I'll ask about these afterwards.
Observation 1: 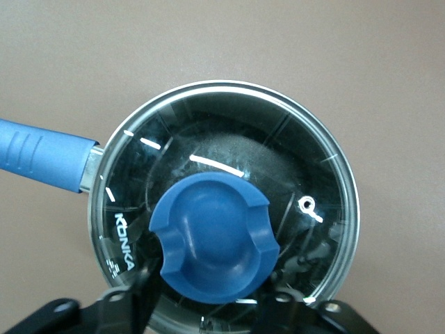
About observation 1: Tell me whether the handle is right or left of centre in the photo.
left
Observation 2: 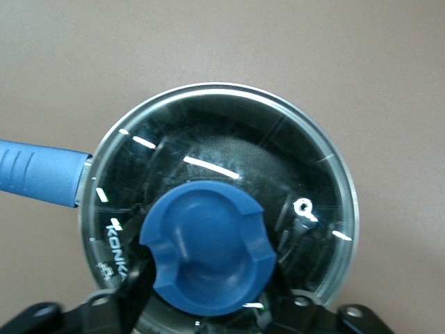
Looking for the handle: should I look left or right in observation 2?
left
